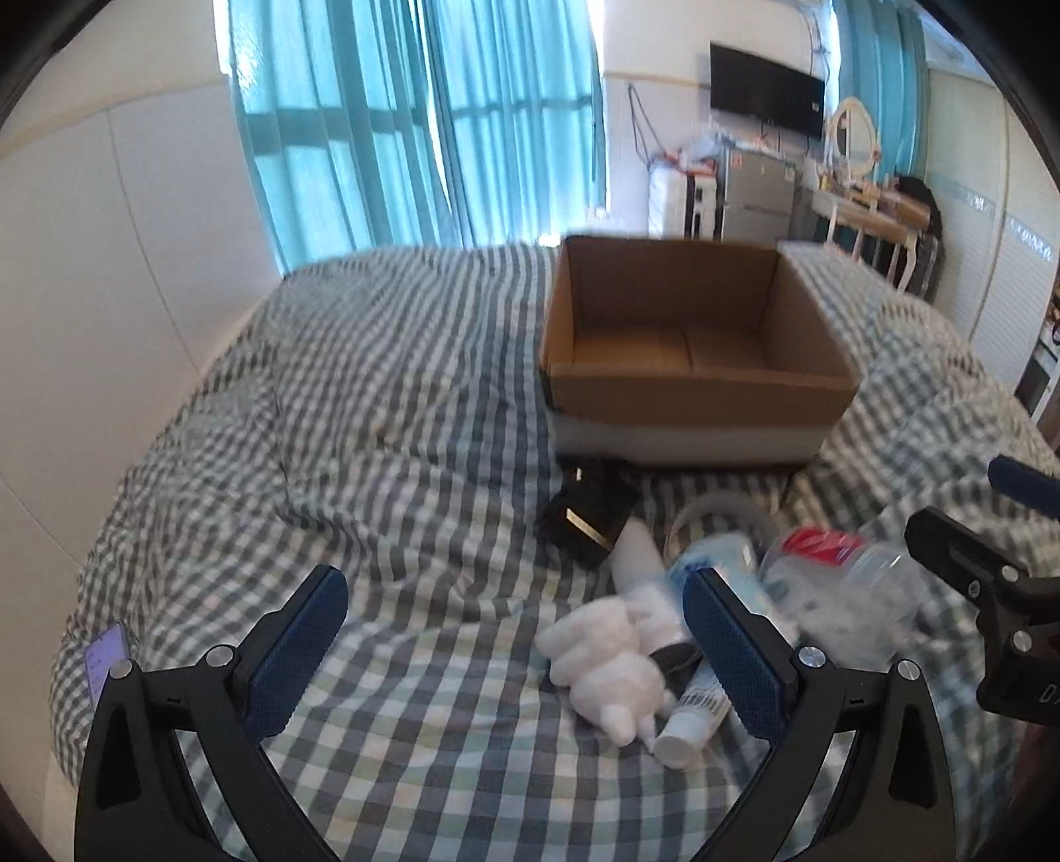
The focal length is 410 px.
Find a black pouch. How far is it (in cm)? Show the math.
Location: (590, 514)
Opposite edges: (556, 492), (622, 529)
Size in the image = √((622 - 556)² + (529 - 492)²) = 76 px
Real size ≈ 4.8 cm
Distance from the camera = focal length · real size / size in the image = 410 · 4.8 / 76 = 25.9 cm
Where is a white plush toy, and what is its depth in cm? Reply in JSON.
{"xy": [607, 657], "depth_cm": 15.3}
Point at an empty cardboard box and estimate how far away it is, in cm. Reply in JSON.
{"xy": [696, 392], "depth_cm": 21.9}
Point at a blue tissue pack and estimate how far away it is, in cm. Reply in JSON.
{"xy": [723, 557], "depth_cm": 22.7}
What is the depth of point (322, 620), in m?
0.084
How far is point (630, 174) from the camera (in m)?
1.789
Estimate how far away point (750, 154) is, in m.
1.267
